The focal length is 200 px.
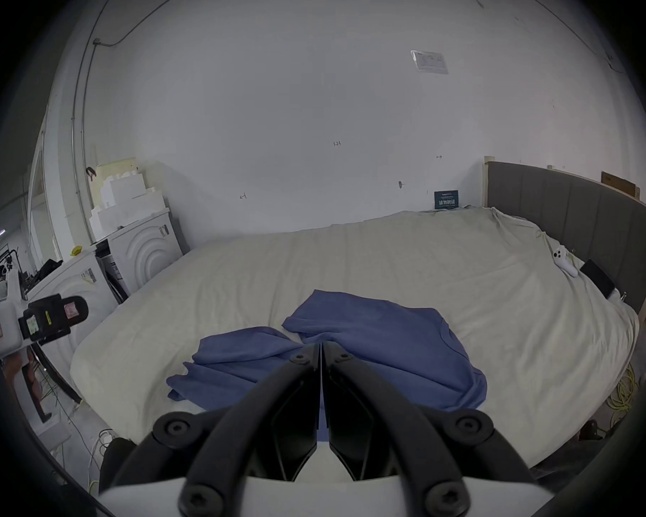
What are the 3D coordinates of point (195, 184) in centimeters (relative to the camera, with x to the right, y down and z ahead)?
(-91.4, -52.5, 120.6)

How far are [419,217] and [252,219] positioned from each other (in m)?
1.036

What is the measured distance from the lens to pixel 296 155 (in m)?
1.093

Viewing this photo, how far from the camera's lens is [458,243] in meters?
0.655

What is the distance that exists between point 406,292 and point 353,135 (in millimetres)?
950

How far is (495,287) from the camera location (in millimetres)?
414

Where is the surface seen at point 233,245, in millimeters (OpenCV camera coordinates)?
(-527, -77, 1125)

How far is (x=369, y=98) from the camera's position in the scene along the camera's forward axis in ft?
2.977

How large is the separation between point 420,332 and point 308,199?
3.350ft

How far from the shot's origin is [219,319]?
0.516 m

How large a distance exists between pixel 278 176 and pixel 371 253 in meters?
0.784

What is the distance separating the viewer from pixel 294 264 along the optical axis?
758 mm

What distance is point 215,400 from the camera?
286 millimetres

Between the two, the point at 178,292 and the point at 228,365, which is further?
the point at 178,292

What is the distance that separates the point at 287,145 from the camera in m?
1.069

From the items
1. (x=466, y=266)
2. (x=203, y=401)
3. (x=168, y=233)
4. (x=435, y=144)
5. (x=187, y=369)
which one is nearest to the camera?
(x=203, y=401)

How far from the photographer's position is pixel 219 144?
107.5 cm

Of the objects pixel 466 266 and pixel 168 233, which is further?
pixel 168 233

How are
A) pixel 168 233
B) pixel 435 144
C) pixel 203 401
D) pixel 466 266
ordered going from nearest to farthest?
pixel 203 401 < pixel 466 266 < pixel 435 144 < pixel 168 233

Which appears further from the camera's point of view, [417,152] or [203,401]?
[417,152]

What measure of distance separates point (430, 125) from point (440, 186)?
15.21 inches

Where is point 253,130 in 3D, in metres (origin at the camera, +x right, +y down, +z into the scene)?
(-0.429, -0.782, 1.033)

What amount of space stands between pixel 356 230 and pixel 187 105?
1.448 m
